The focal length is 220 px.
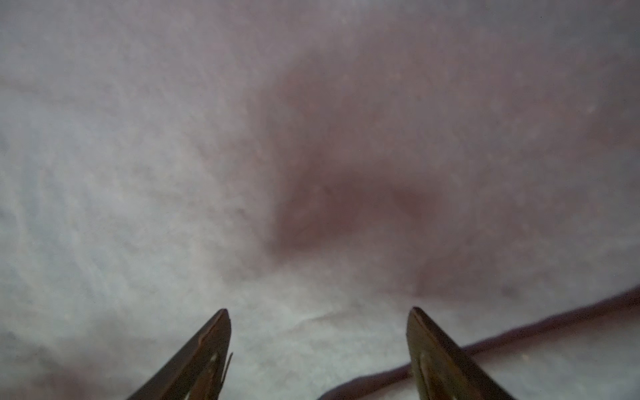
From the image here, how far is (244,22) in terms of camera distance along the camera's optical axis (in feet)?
0.362

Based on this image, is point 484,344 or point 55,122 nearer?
point 484,344

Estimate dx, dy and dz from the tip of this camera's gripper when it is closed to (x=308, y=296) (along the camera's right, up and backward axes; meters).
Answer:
(-0.003, -0.002, -0.029)

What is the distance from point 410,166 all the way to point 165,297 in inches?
6.53

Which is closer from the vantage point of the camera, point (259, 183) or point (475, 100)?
point (475, 100)

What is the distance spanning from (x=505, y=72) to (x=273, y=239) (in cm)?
12.5

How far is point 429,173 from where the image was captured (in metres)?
0.101

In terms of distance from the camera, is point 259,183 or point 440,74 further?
point 259,183

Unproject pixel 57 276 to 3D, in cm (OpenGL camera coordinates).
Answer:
(-19.6, -5.8, -16.9)

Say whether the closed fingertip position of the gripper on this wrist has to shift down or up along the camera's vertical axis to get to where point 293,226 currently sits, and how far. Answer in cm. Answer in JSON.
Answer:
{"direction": "up", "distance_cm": 3.5}

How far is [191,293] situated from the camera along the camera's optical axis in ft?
0.463

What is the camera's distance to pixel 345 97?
104 mm

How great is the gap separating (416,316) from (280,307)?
7.4 cm

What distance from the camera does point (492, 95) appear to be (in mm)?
91

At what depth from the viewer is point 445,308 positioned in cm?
10.7

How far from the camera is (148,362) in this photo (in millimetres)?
159

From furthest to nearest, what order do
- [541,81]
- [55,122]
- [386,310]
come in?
[55,122] > [386,310] > [541,81]

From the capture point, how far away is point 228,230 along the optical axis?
0.129 m

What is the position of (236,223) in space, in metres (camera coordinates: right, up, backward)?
(-0.045, -0.015, -0.127)

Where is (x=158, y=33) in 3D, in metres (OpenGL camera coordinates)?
(-0.086, 0.083, -0.122)

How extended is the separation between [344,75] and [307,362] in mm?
146

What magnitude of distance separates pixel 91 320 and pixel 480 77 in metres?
0.280

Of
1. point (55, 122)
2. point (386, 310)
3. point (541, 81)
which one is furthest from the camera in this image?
point (55, 122)

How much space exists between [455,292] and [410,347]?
0.109 feet

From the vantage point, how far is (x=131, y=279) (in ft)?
0.495

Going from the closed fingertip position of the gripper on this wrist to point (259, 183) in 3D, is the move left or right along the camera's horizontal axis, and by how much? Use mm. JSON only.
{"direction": "left", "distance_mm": 29}

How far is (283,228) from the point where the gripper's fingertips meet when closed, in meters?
0.046
